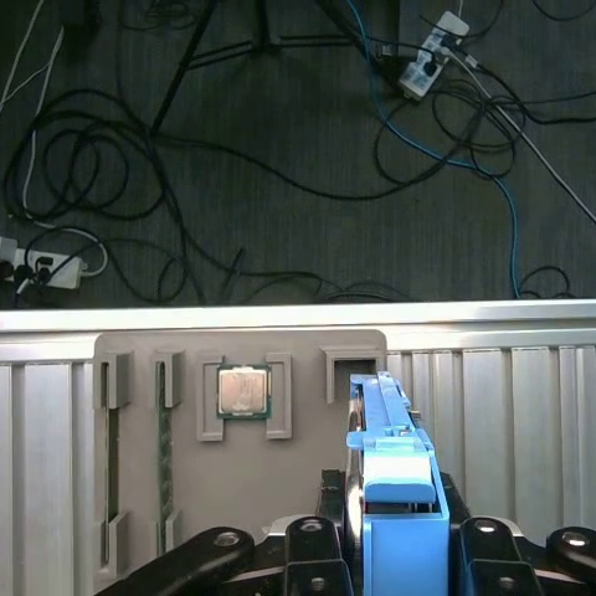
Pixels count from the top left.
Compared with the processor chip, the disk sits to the right in the photo.
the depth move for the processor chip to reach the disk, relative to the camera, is closer
